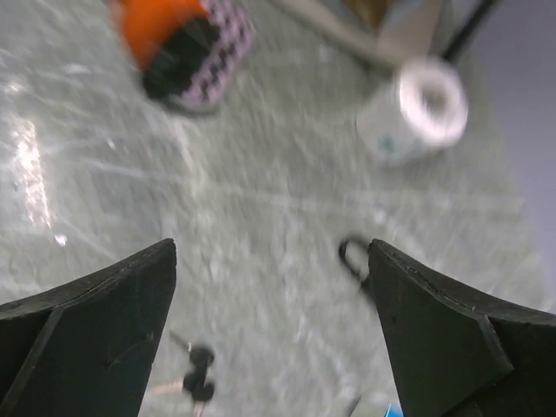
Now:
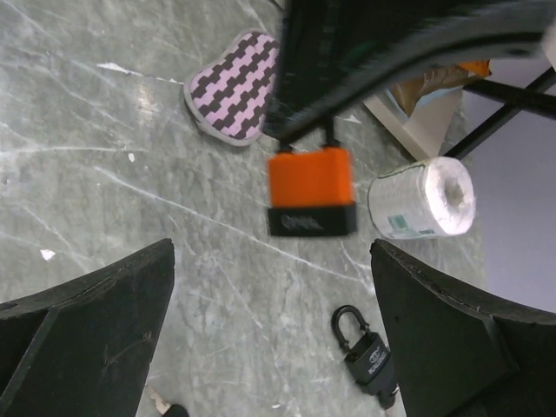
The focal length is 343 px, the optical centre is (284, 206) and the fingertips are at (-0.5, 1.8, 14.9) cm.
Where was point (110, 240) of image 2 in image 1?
[110, 218]
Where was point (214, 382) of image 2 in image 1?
[231, 323]
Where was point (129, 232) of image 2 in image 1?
[125, 208]
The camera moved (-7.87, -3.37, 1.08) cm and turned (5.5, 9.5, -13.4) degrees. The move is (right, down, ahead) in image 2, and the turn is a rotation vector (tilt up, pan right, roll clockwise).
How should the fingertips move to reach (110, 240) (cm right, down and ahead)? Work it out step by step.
In image 1: (110, 218)
Lens distortion: small
Corrected for the turn = (110, 218) rotated by (-5.5, -9.5, 13.4) degrees = (29, 202)
Disparity in x = 29 - 110 = -81 px
Pixels from centre = 29 - 284 = -255 px
Depth = (focal length · move right - pixels from centre · move ahead) / disparity = (343 · (-7.87) - (-255) · 1.08) / (-81) = (-2699.41 - (-275.4)) / (-81) = -2424.01 / (-81) = 29.9 cm
Right of the camera = (x - centre x) · depth / focal length = (110 - 284) · 29.9 / 343 = -15.2 cm
Down from the camera = (y - centre y) · depth / focal length = (240 - 206) · 29.9 / 343 = 3.0 cm
Offset = (right, down, depth) - fingertips = (-15.2, 3.0, 29.9) - (-0.5, 1.8, 14.9) = (-14.7, 1.2, 15.0) cm
If I closed now, would that point be between the fingertips? no
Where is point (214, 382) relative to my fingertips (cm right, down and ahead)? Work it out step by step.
In image 1: (231, 323)
Lens distortion: small
Corrected for the turn = (231, 323) rotated by (-5.5, -9.5, 13.4) degrees = (135, 344)
Disparity in x = 135 - 214 = -79 px
Pixels from centre = 135 - 284 = -149 px
Depth = (focal length · move right - pixels from centre · move ahead) / disparity = (343 · (-7.87) - (-149) · 1.08) / (-79) = (-2699.41 - (-160.92)) / (-79) = -2538.49 / (-79) = 32.1 cm
Right of the camera ≈ -6.7 cm
Down from the camera ≈ 16.6 cm
Offset = (right, down, depth) - fingertips = (-6.7, 16.6, 32.1) - (-0.5, 1.8, 14.9) = (-6.2, 14.8, 17.2) cm
If I closed now, would that point be between the fingertips? no
